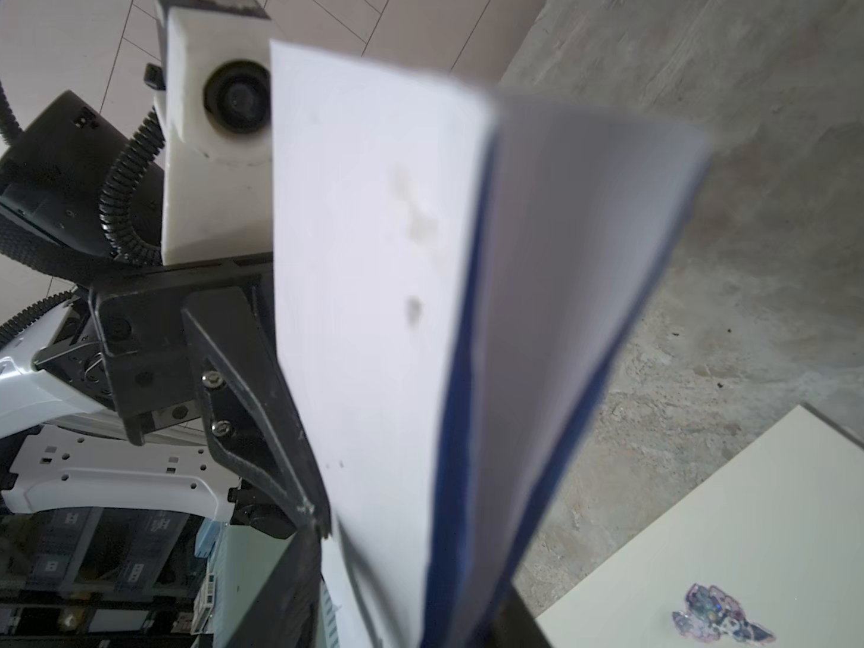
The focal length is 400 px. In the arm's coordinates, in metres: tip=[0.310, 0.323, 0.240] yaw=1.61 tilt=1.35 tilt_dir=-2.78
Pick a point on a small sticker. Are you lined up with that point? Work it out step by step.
Small sticker: pixel (715, 615)
Spot straight below the gripper: (373, 548)
Offset right in the picture ≈ -0.010 m, ignoring height (the point only appears right of the landing spot because of the viewpoint)
Offset up in the picture ≈ 0.002 m
Picture right, in the arm's axes = (cos(yaw), sin(yaw)) = (cos(1.61), sin(1.61)) = (-0.039, 0.999)
Picture up, in the arm's axes = (-sin(yaw), cos(yaw)) = (-0.999, -0.039)
Move = offset right × picture right + offset up × picture up = -0.010 × (-0.039, 0.999) + 0.002 × (-0.999, -0.039) = (-0.002, -0.010) m
Target = tip + move = (0.310, 0.323) + (-0.002, -0.010) = (0.308, 0.313) m
Length of the move = √((-0.002)² + (-0.010)²) = 0.010 m
Lined up (within 0.02 m)? 0.010 < 0.02, so yes
